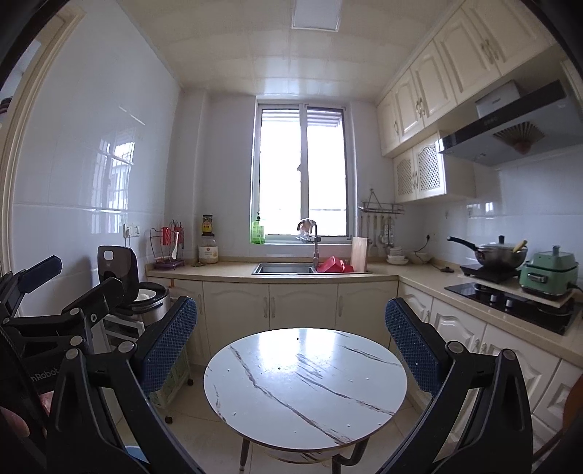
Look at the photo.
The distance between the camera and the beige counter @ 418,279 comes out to 116.5 centimetres.
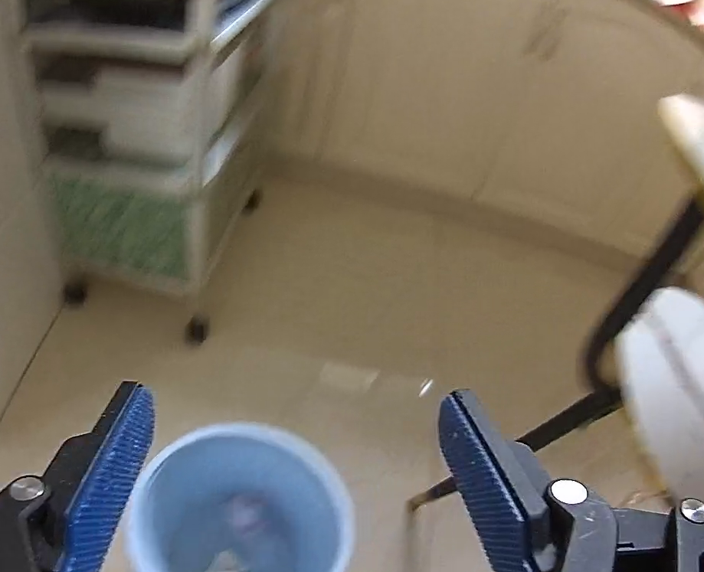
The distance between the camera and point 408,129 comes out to 117.9 centimetres.
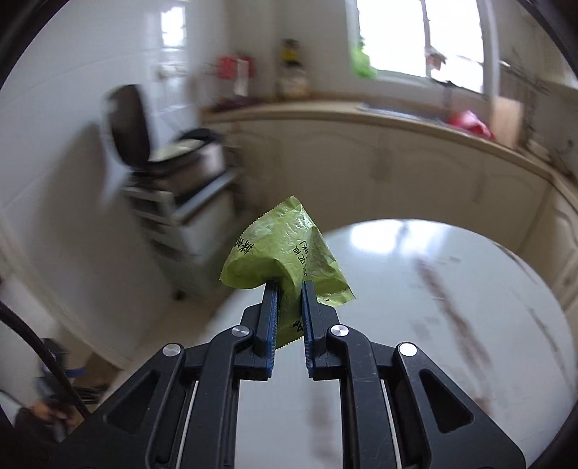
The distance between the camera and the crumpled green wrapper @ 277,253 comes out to 10.7 centimetres.
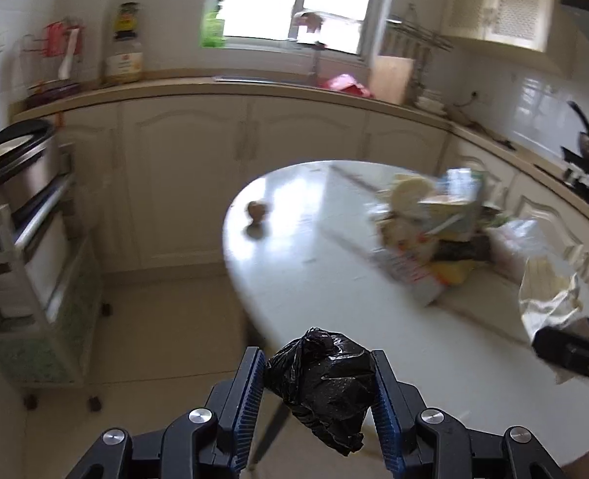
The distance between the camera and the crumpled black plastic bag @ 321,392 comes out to 9.6 centimetres.
